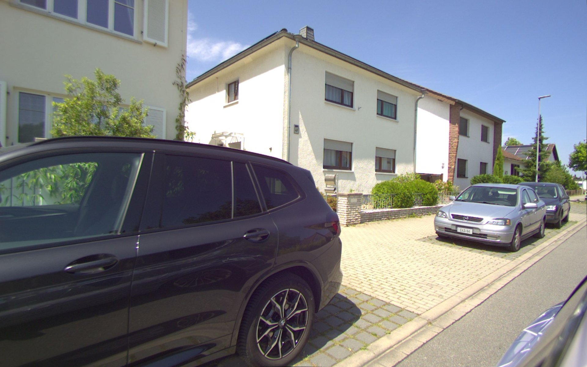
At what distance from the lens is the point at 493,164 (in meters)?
26.1

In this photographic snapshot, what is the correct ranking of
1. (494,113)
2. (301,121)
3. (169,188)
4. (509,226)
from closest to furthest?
1. (169,188)
2. (509,226)
3. (301,121)
4. (494,113)

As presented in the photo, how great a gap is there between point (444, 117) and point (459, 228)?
51.9 ft

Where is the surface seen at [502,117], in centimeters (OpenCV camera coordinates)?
(1751, -496, 2495)

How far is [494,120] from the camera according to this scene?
26.0 m

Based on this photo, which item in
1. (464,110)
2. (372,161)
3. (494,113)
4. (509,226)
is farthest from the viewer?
(494,113)

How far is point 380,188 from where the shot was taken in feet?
37.7

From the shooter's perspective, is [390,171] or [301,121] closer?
[301,121]

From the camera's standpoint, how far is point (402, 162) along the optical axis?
55.1 ft

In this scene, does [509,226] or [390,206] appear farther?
[390,206]

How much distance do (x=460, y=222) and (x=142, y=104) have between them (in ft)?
27.0

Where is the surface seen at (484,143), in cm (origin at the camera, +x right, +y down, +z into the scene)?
(1574, -284, 2454)

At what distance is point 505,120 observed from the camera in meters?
26.1

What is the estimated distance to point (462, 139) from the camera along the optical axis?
21.7 meters

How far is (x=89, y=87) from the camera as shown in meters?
5.26

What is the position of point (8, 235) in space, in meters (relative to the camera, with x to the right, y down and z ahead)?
(-2.30, 0.44, 2.48)

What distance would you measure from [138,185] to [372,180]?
559 inches

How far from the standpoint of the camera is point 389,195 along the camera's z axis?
11.1 m

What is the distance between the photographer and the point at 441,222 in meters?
7.25

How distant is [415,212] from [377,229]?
12.9 ft

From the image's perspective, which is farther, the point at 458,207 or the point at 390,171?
the point at 390,171

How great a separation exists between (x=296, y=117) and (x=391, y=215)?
196 inches

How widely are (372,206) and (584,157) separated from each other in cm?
2496
